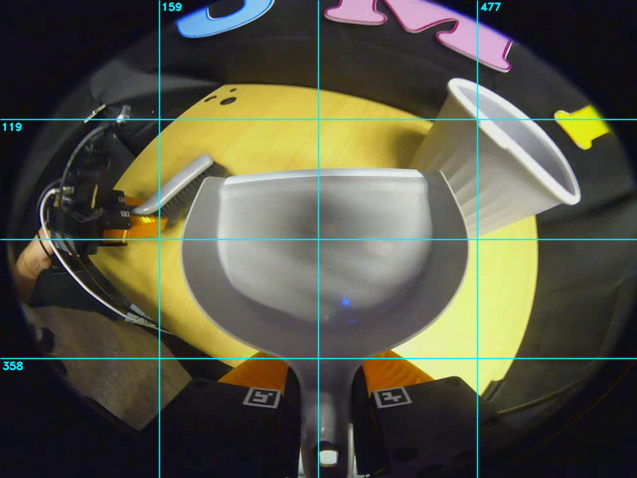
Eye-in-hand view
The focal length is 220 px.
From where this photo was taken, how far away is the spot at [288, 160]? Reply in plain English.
Roughly 36.4 cm from the viewpoint.
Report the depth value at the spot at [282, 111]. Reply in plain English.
It's about 43.6 cm away.
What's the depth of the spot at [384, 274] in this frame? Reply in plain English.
Somewhere near 15.1 cm.
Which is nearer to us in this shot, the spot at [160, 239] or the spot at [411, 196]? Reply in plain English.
The spot at [411, 196], I think.
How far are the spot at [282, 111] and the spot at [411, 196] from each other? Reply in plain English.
45.4 cm
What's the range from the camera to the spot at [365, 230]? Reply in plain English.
The spot at [365, 230] sits about 16.1 cm away.
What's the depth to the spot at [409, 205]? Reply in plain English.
It's roughly 16.1 cm from the lens.
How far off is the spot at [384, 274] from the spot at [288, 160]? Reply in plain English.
Approximately 30.5 cm.
